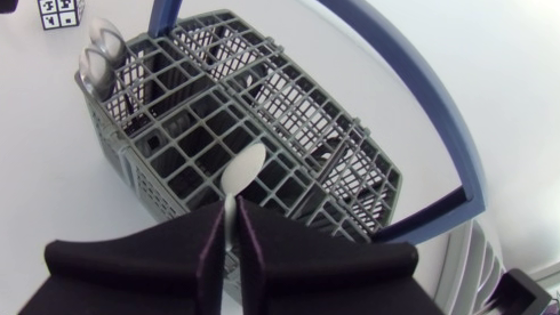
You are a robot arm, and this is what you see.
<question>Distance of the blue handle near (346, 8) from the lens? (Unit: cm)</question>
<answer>~8.3 cm</answer>
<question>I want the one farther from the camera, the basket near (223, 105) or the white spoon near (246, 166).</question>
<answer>The basket</answer>
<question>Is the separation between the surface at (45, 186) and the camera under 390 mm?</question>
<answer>Yes</answer>
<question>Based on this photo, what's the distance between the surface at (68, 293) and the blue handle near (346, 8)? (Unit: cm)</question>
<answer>~11.6 cm</answer>
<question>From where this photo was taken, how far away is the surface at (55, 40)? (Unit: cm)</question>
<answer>~22.7 cm</answer>
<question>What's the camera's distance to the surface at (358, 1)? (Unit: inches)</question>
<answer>~3.3 in</answer>
